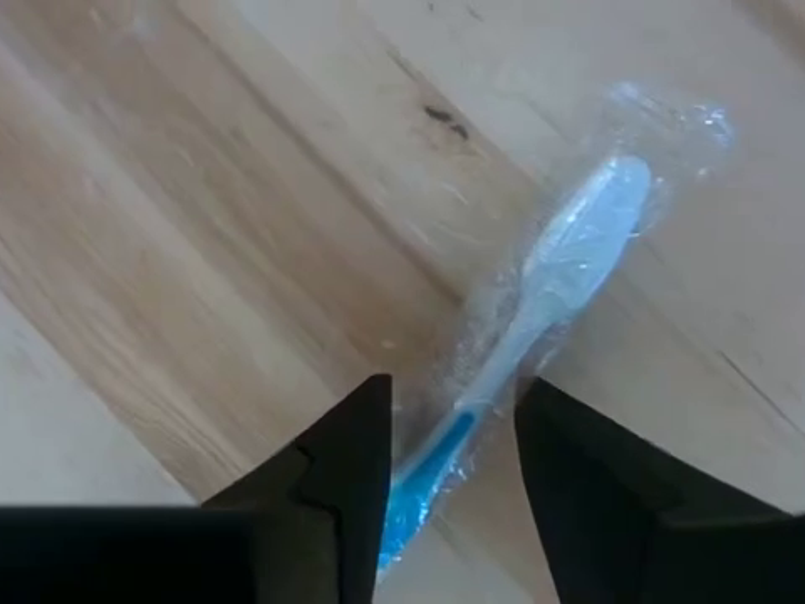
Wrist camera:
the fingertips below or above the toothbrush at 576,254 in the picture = below
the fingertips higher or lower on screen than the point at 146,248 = lower
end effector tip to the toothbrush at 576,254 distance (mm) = 38
